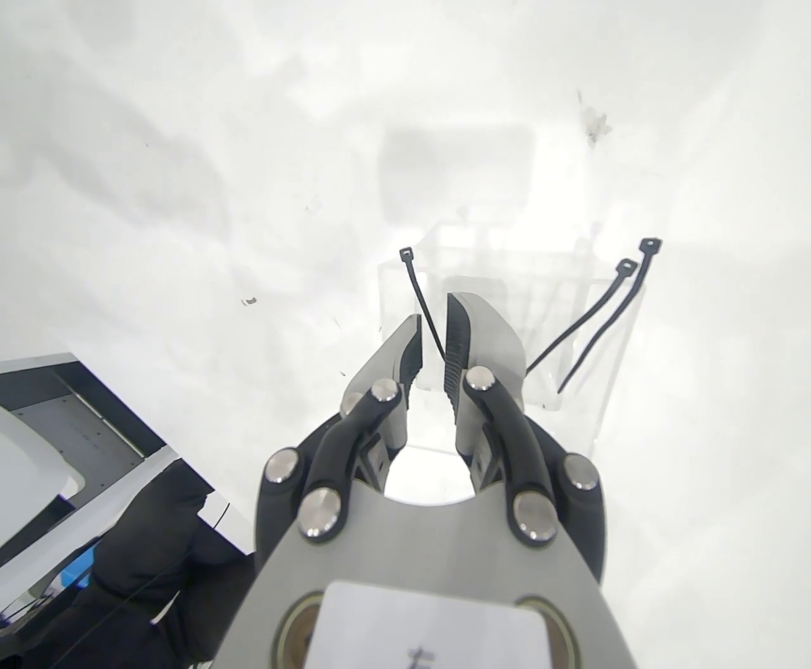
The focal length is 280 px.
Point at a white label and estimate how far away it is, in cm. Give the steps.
Location: (367, 626)
Opposite edges: (316, 624), (545, 624)
Apparent size = 545 − 316 = 229 px
Physical size ≈ 3.8 cm
Depth = focal length × physical size ÷ apparent size = 280 × 3.8 ÷ 229 = 4.6 cm
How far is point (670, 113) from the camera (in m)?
0.106
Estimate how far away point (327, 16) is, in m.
0.118
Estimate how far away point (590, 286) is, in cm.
13.4
